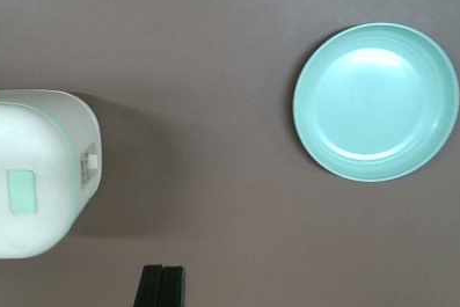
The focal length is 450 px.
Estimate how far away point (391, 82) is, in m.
0.555
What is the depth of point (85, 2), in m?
0.567
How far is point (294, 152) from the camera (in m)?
0.587
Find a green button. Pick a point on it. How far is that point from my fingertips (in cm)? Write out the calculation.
Where the fingertips would meet: at (167, 278), depth ≈ 15.5 cm
Green button: at (21, 181), depth ≈ 42.6 cm
Forward = object depth − fingertip depth = 42.6 − 15.5 = 27.1 cm
Right of the fingertips ≈ -15.6 cm
Down from the fingertips ≈ 0.1 cm
Total distance = √(forward² + right² + down²) = √(27.1² + (-15.6)² + 0.1²) = 31.3 cm
